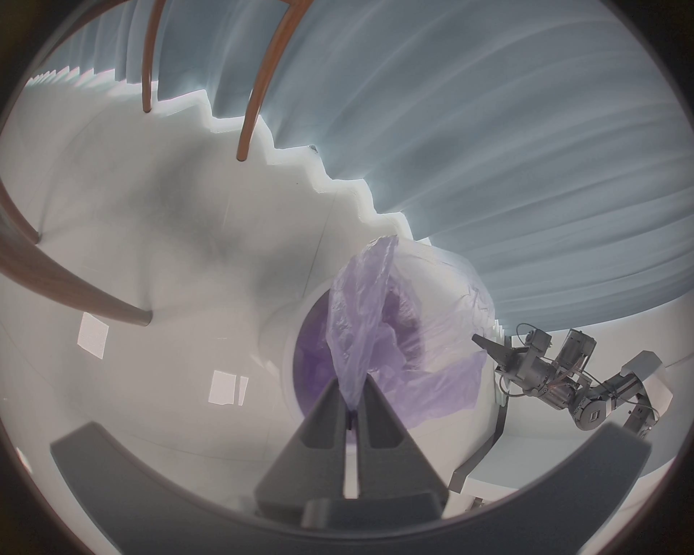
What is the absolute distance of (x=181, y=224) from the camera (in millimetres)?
295

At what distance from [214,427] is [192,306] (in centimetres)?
24.1

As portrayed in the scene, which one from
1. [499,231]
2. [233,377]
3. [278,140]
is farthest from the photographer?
[499,231]

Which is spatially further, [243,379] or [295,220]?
[295,220]

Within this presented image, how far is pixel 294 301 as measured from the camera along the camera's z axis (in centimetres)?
41.7

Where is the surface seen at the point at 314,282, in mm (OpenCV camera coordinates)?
(-82, 11, 458)

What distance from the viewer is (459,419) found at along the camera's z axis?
0.78 m

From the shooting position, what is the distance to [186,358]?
260 millimetres

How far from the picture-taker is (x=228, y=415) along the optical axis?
275mm

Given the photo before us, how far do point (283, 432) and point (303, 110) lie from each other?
0.74m

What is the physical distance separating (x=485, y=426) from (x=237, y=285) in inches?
75.35

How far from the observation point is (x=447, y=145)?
0.38 m

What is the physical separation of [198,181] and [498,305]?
1.61m

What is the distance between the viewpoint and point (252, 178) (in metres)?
0.41

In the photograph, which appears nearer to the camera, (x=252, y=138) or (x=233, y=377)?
(x=233, y=377)

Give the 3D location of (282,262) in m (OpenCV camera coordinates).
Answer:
(-0.150, -0.038, 0.420)

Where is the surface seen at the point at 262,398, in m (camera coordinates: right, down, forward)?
(-0.176, 0.248, 0.323)

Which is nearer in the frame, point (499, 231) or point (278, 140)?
point (278, 140)

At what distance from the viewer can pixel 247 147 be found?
36.3 cm

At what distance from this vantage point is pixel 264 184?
1.395ft

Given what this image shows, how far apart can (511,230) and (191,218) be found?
0.96m

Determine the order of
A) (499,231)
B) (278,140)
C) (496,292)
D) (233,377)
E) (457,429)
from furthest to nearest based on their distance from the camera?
(496,292) → (457,429) → (499,231) → (278,140) → (233,377)

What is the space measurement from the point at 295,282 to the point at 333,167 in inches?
13.39
